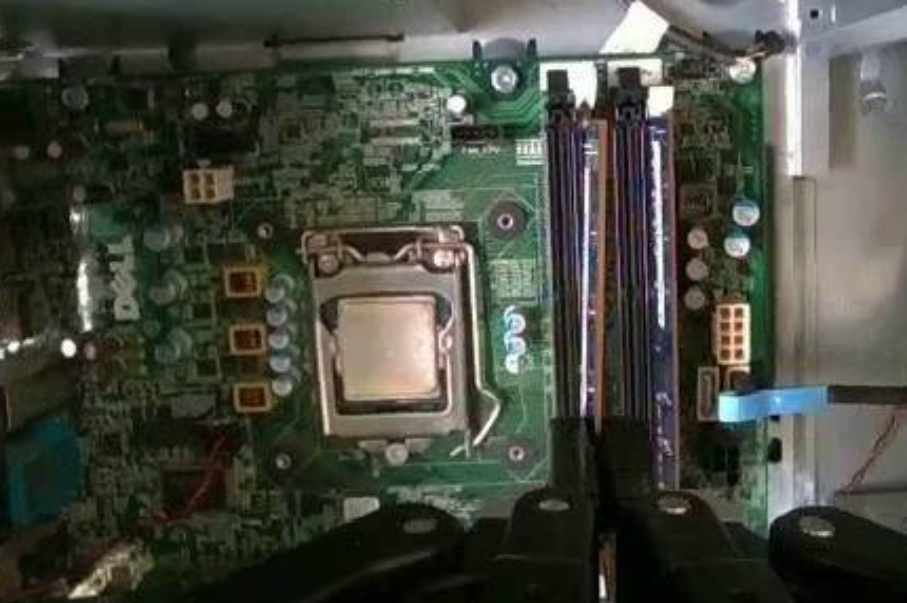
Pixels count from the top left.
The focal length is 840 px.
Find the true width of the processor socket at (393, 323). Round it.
5 centimetres.
